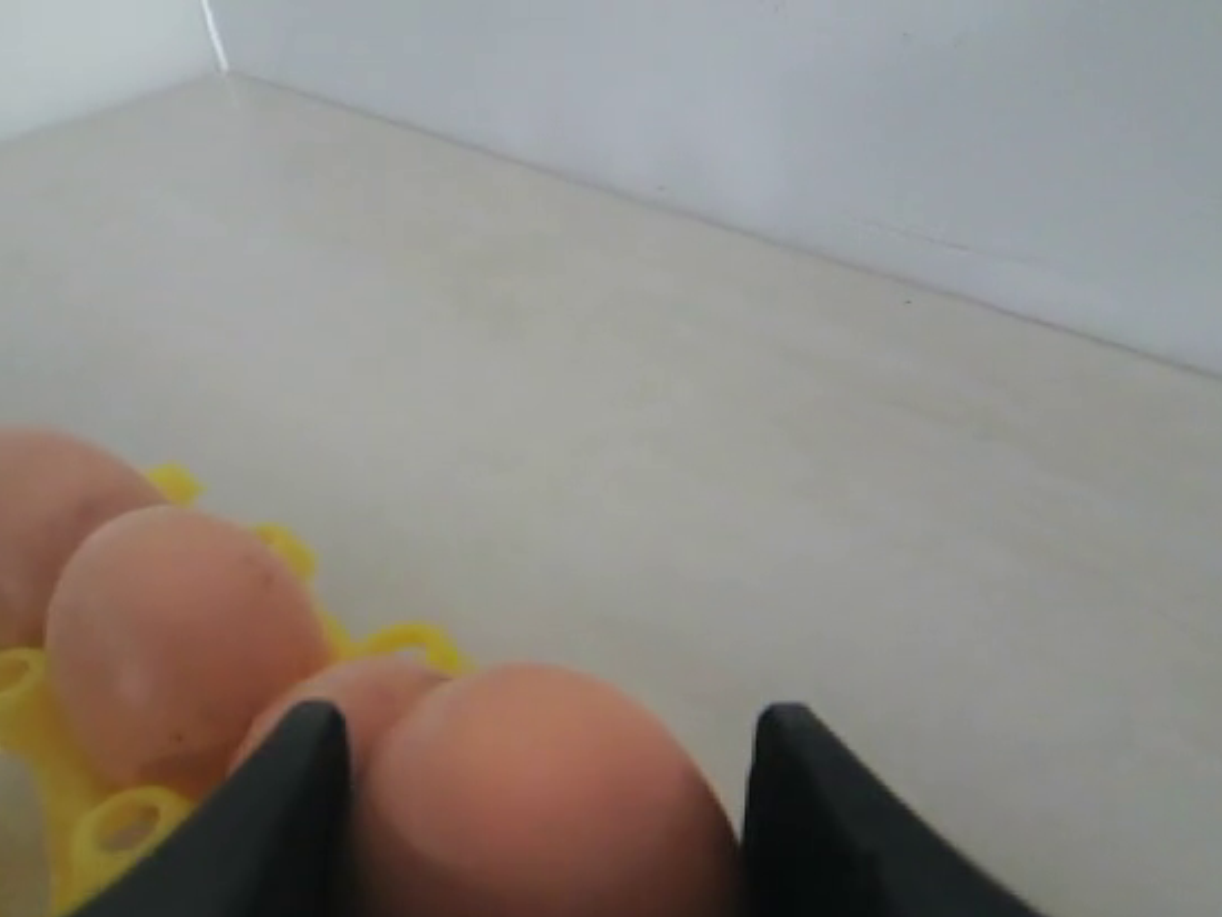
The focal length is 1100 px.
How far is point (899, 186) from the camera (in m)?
0.341
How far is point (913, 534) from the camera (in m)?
0.260
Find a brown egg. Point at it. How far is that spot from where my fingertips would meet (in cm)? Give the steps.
Where the fingertips would meet: at (555, 782), depth ~ 12.0 cm
Brown egg: at (542, 915), depth ~ 8.9 cm
Ahead = object depth - fingertip depth = 8.9 - 12.0 = -3.1 cm
Right of the fingertips ~ -0.1 cm
Down from the fingertips ~ 0.2 cm
Straight-line distance = sqrt(ahead**2 + right**2 + down**2) = sqrt((-3.1)**2 + (-0.1)**2 + 0.2**2) = 3.1 cm
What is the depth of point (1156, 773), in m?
0.199
